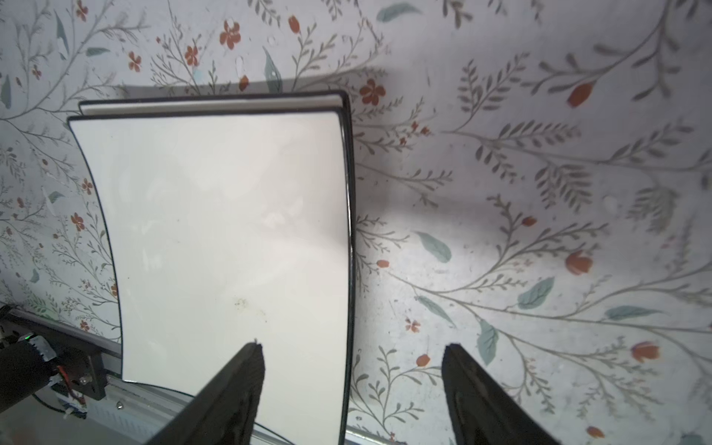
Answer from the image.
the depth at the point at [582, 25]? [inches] It's about 4.5 inches away.
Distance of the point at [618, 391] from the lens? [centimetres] 14.3 centimetres.
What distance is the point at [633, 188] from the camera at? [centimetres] The camera is 12.1 centimetres from the point at [633, 188].
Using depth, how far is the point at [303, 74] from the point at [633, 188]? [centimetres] Looks like 18.6 centimetres.
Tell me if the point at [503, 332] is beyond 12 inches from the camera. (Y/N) N
